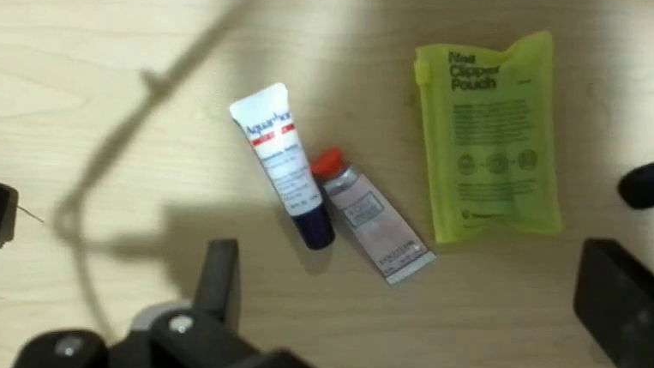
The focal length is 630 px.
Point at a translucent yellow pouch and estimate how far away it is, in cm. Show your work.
Position in the image: (483, 85)
Edge pixels: (482, 49), (497, 221)
Apparent size = √((497 − 482)² + (221 − 49)²) = 173 px
Actual size ≈ 8.2 cm
Depth = focal length × actual size ÷ apparent size = 630 × 8.2 ÷ 173 = 29.9 cm
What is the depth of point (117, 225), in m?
0.34
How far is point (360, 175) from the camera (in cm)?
30.9
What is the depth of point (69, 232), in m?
0.35
